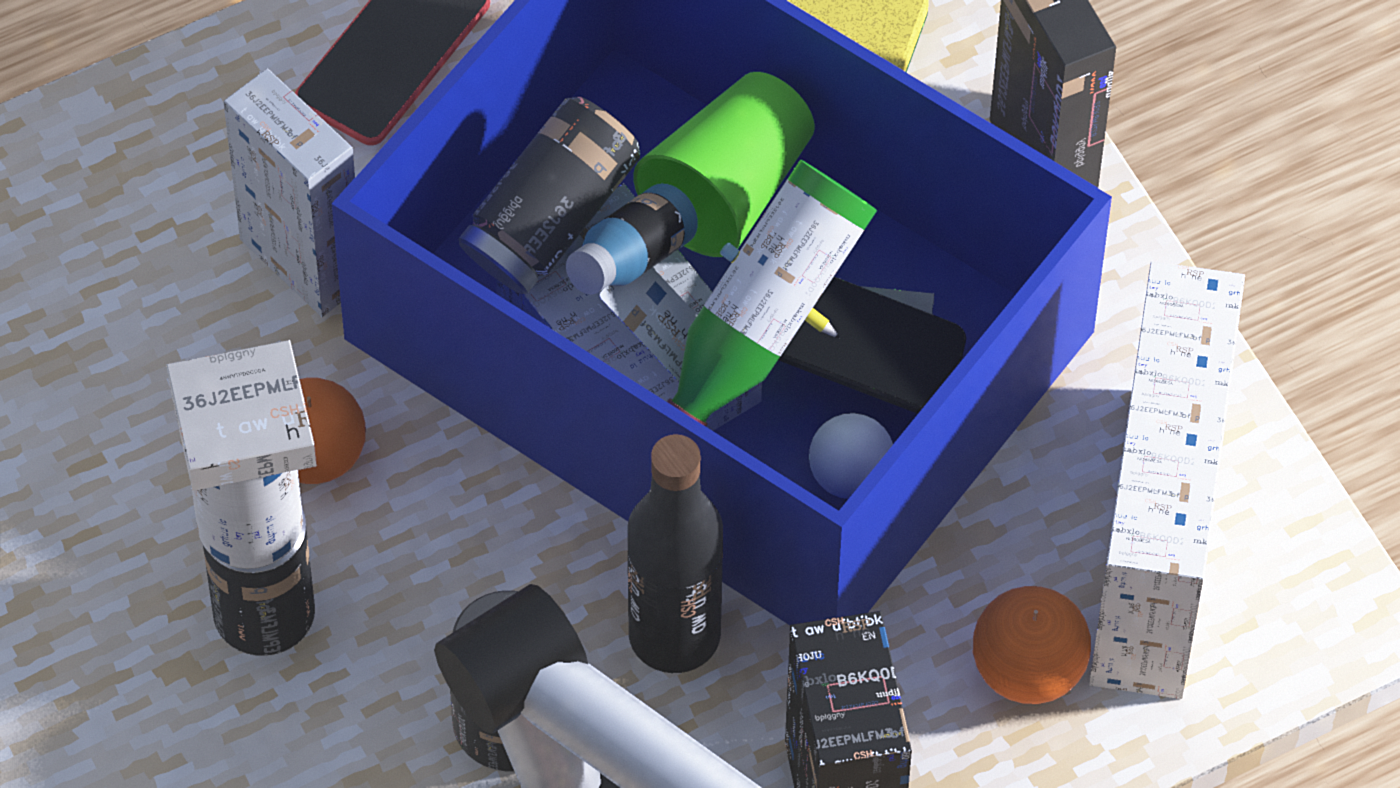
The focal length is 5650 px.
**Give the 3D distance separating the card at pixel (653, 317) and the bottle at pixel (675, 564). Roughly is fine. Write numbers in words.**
Twenty-one centimetres

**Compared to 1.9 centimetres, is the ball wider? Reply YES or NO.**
YES

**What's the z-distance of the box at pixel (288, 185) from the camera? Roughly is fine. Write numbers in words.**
Three hundred sixty-six centimetres

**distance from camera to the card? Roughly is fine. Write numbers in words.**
Three hundred sixty-five centimetres

